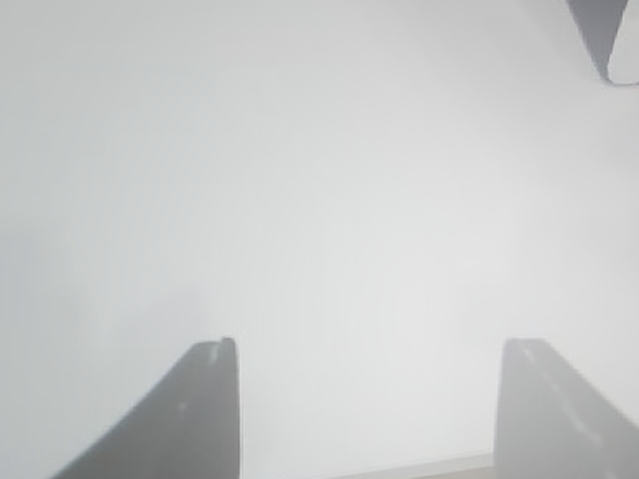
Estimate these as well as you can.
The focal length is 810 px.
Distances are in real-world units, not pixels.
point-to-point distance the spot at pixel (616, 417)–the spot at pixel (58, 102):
37.9 centimetres.
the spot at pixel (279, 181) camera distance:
38.5 centimetres.
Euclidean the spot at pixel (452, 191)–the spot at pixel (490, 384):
9.7 centimetres.
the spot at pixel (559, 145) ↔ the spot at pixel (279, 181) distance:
13.7 centimetres.
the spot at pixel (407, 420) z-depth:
31.3 centimetres.
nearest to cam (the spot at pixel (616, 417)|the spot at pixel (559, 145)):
The spot at pixel (616, 417).
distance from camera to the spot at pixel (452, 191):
37.5 centimetres.
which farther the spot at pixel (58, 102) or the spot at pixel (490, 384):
The spot at pixel (58, 102).
